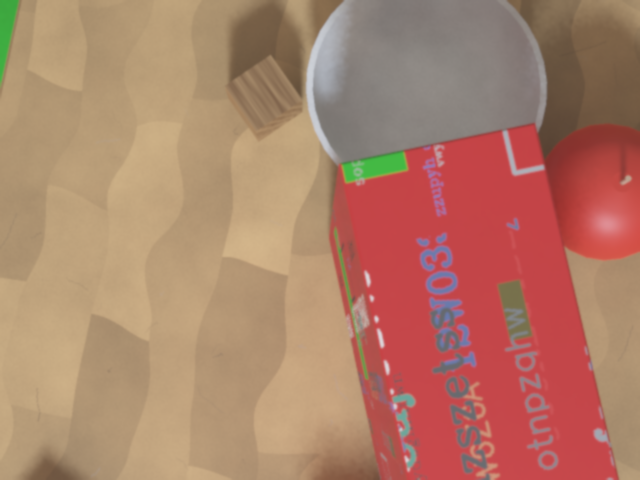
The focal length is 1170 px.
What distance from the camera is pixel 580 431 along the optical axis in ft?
1.188

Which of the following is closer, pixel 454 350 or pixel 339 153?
pixel 454 350

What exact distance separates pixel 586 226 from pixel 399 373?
20.3 centimetres

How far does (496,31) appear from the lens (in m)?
0.579

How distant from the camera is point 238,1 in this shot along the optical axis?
1.961 feet

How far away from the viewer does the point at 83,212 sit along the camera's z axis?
585 mm

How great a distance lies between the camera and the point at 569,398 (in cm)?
36.3

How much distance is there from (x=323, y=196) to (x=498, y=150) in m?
0.223

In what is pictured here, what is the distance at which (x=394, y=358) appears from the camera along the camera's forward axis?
14.33 inches

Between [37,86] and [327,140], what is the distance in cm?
15.3

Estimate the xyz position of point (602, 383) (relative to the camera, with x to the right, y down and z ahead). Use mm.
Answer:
(139, 71, 578)

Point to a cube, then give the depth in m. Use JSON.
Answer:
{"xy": [264, 98], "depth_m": 0.565}

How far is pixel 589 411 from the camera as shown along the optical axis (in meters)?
0.363

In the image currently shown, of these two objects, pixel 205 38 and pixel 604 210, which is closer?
pixel 604 210

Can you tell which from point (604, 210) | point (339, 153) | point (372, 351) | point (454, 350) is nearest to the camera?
point (454, 350)

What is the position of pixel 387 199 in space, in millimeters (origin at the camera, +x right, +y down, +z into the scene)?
(21, -13, 369)

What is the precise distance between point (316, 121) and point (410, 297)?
0.208 meters

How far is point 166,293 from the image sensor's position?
1.907 ft
